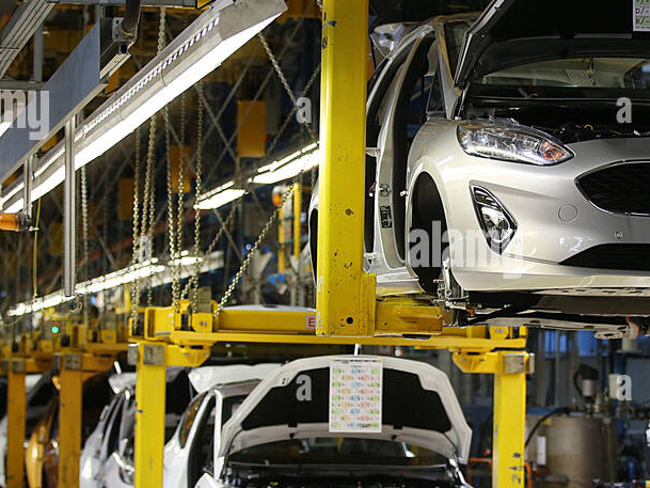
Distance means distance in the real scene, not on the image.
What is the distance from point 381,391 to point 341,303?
275cm

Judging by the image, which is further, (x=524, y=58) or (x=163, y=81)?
(x=163, y=81)

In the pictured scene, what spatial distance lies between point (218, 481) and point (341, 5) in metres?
3.51

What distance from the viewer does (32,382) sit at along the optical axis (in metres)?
23.5

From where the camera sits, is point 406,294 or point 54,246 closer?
point 406,294

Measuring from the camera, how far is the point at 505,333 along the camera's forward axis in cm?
982

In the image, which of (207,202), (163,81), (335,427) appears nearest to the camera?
(163,81)

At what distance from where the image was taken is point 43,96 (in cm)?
1080

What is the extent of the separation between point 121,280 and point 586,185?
1184 centimetres

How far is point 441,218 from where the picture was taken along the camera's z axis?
21.9 feet

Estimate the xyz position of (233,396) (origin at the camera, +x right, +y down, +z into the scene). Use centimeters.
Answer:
(-56, 94, 1024)

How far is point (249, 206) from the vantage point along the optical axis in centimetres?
1751

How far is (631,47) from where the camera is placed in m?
6.76

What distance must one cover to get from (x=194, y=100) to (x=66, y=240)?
760 cm

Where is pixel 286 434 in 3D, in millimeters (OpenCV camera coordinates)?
(-236, 1170, 10179)

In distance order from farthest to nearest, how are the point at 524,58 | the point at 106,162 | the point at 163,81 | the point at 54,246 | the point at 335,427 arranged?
the point at 54,246 → the point at 106,162 → the point at 335,427 → the point at 163,81 → the point at 524,58

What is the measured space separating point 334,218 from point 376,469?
327 centimetres

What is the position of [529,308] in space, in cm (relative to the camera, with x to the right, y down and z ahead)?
(78, 24, 628)

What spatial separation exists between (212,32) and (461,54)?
1141mm

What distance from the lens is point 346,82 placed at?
708cm

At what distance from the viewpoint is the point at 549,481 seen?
44.0ft

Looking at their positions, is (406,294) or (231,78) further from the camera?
(231,78)

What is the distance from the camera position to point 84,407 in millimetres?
18095
